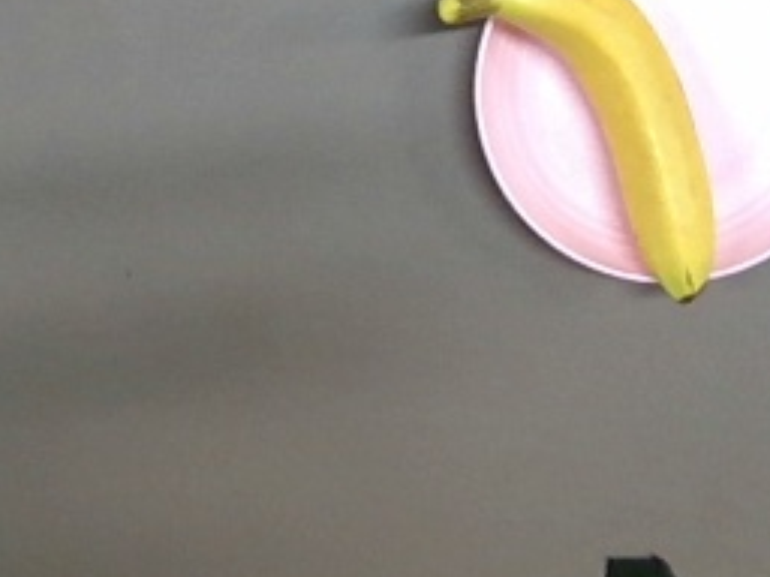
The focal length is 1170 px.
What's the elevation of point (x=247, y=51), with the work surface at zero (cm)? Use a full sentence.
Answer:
Point (x=247, y=51) is 0.0 centimetres above the work surface.
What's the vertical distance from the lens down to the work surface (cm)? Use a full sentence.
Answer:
The camera is 60.0 centimetres above the work surface.
